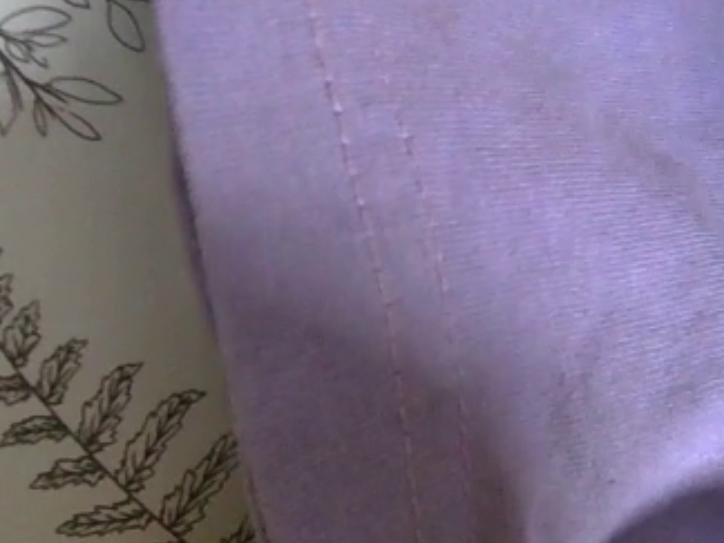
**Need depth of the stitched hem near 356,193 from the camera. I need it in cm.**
9.0 centimetres

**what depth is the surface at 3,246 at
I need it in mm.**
80 millimetres

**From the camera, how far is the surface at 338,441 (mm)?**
84 millimetres

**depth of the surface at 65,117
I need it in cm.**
8.3 centimetres

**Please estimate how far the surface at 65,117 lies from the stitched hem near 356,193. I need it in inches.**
1.1 inches

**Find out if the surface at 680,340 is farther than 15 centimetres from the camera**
No

